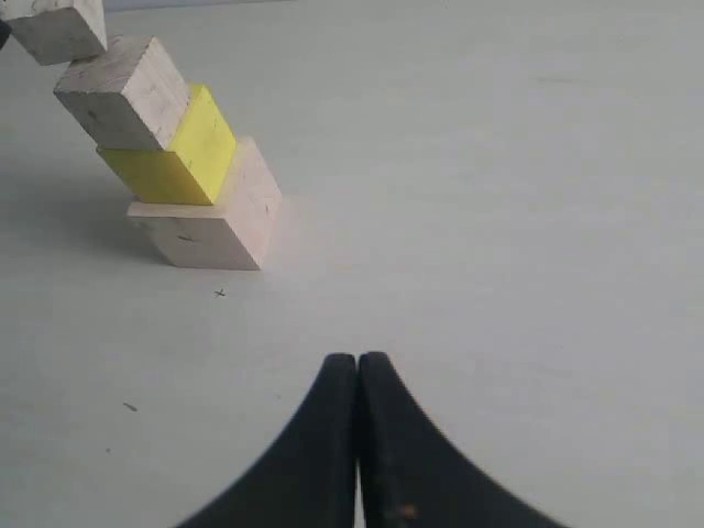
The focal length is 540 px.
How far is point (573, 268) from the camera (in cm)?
39.4
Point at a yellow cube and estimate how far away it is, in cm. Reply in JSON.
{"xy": [184, 173], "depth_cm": 36.0}
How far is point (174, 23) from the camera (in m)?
0.68
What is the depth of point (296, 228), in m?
0.47
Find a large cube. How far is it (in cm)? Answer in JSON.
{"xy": [223, 235], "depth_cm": 40.7}
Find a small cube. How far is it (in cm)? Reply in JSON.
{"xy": [59, 32], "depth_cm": 29.5}
